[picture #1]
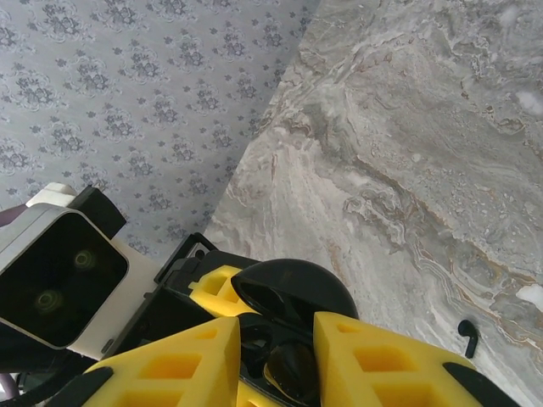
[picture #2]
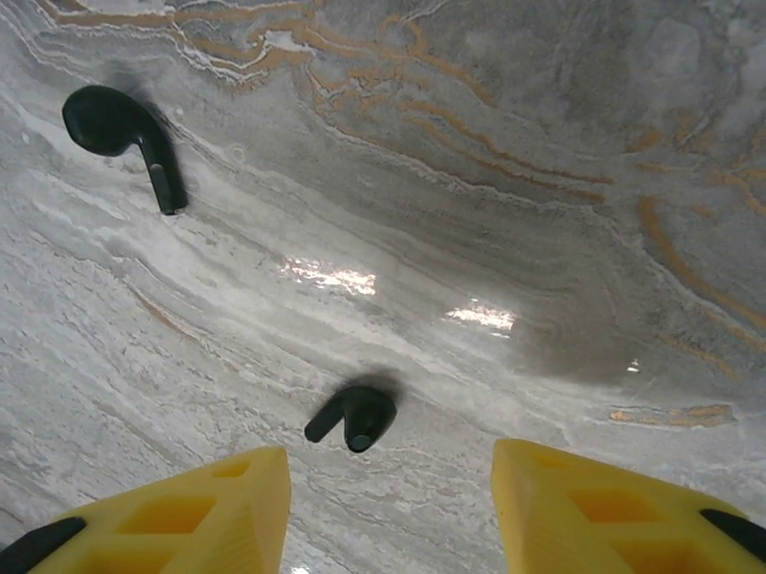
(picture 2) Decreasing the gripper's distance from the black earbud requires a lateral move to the left.
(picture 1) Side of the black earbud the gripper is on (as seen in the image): left
